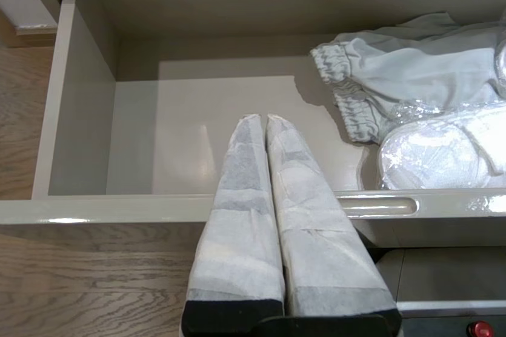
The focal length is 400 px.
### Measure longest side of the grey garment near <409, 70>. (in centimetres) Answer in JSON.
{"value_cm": 22.4}

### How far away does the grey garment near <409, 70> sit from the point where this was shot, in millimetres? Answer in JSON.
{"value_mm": 513}

